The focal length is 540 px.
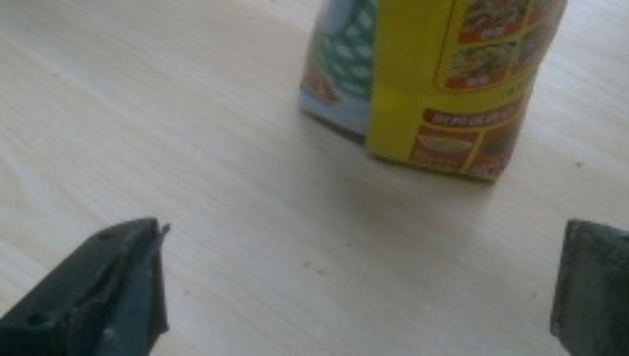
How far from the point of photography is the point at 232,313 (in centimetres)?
14.8

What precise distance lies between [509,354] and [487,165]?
58mm

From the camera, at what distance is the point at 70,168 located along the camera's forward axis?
0.583 ft

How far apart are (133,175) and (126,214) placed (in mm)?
16

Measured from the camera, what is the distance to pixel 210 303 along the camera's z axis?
0.491 ft

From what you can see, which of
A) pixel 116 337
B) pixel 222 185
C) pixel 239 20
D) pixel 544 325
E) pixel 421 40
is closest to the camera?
pixel 116 337

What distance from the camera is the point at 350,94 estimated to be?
0.518 ft

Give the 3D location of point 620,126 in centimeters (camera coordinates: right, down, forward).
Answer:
(11.4, -1.9, 20.1)

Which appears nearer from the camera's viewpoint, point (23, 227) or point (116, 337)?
point (116, 337)

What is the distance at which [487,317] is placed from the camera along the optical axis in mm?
151

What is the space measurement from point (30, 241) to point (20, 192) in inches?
0.80

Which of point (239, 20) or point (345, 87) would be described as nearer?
point (345, 87)

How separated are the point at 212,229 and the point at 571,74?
0.156 metres

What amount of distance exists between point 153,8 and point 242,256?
131 mm

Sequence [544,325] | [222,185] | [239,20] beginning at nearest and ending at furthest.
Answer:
[544,325] < [222,185] < [239,20]

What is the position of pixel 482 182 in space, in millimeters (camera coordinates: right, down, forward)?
(57, 2, 182)

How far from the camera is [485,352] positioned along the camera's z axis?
145 mm

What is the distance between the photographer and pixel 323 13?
14.8cm

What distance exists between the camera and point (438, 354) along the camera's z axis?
0.471 feet

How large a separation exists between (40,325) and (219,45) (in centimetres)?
17.4

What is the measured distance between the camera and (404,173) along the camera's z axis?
0.183 m

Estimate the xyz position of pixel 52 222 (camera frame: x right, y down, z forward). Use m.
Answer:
(-0.081, 0.014, 0.164)

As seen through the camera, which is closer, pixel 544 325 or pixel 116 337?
pixel 116 337
